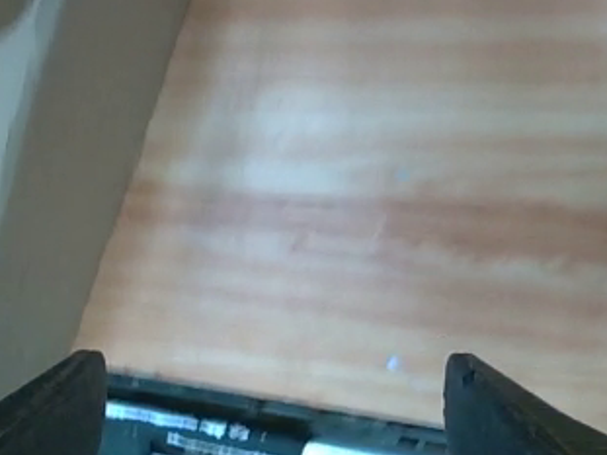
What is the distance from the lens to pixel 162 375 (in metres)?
0.264

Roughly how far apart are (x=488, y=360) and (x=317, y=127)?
0.281ft

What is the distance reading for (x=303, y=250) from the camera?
0.776ft

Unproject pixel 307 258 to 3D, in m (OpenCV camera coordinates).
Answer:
(0.001, 0.010, 0.237)

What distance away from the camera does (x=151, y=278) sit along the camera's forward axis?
0.842ft

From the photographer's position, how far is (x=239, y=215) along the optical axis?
241mm

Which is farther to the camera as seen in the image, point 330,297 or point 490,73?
point 330,297

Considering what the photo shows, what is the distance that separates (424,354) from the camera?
0.232m

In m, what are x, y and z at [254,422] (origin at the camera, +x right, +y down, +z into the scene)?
(-0.017, 0.067, 0.256)

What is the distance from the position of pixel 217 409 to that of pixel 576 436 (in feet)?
0.580

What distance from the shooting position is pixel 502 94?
20.8 centimetres

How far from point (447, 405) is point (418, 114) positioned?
0.096 metres

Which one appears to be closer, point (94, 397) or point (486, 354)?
point (94, 397)

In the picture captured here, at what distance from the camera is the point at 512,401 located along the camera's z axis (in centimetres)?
11.6

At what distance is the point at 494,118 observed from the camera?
0.689 feet

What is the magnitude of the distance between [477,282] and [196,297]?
9.2 centimetres

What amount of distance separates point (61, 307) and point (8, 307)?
0.101 ft

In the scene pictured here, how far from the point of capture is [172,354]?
26.1 cm

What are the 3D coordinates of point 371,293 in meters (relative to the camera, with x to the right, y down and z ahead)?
(0.021, 0.021, 0.233)

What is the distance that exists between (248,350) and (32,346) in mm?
71

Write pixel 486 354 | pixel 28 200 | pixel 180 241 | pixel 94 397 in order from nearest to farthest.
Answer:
pixel 94 397
pixel 28 200
pixel 486 354
pixel 180 241

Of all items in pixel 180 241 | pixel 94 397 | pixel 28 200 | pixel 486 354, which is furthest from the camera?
pixel 180 241

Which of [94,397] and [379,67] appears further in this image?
[379,67]
